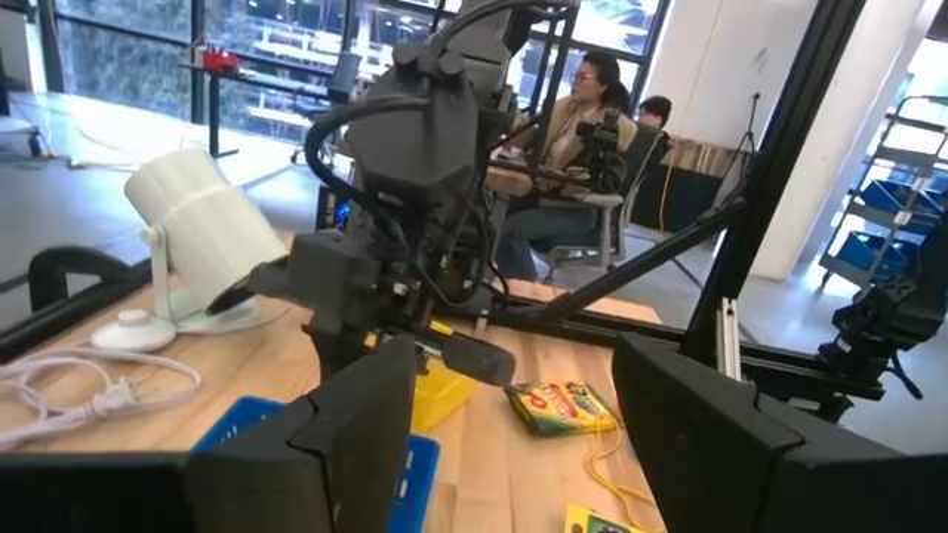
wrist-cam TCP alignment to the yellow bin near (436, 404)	5 cm left, then 20 cm down.
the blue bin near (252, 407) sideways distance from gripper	18 cm left.
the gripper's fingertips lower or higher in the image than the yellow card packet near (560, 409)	Higher.
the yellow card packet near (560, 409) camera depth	49 cm.
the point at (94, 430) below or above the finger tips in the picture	Below.
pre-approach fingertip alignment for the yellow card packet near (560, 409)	7 cm right, then 25 cm down.
